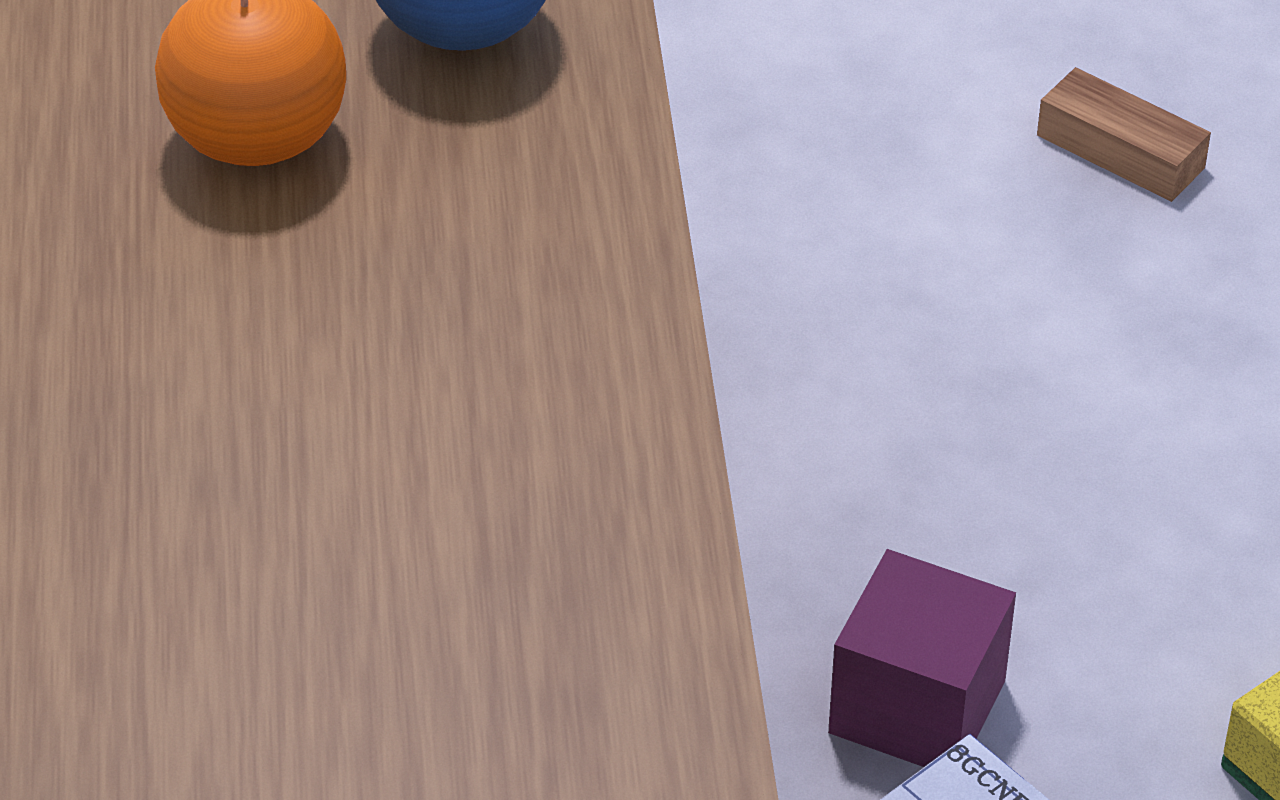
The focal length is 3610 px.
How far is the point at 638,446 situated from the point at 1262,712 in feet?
0.91

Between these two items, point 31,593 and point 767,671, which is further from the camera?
point 767,671

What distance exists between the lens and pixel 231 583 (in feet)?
3.46

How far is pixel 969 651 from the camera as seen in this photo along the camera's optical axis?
1.24 m

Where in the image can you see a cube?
[919,659]

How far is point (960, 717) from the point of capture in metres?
1.24

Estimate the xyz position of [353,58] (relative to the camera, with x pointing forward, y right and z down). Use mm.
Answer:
(1218, -97, -115)

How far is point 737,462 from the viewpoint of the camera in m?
1.37

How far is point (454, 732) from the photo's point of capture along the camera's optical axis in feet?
3.34

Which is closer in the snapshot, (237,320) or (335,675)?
(335,675)

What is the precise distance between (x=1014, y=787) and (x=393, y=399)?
24.8 centimetres

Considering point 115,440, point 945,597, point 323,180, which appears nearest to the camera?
point 115,440

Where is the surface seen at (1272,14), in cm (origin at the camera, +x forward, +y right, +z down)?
(155.5, 27.2, -16.6)

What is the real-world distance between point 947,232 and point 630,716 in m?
0.48

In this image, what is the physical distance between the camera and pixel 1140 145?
1.47 m

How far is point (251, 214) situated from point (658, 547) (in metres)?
0.19

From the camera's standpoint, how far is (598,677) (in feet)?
3.38

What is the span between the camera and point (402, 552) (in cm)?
106.4
